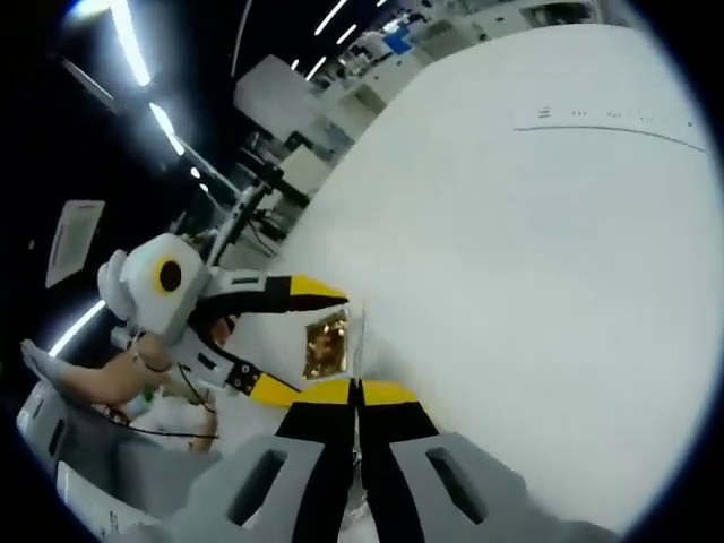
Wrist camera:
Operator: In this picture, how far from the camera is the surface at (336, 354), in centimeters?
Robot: Approximately 20.4 cm.
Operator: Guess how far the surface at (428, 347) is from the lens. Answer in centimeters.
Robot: 14.4 cm, roughly.
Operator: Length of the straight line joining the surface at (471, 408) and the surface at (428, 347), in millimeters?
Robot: It's about 51 mm.
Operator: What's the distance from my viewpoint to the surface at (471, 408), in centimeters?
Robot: Around 10.3 cm.
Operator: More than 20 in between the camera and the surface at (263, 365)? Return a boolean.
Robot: False
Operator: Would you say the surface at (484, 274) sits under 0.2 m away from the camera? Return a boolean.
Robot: True
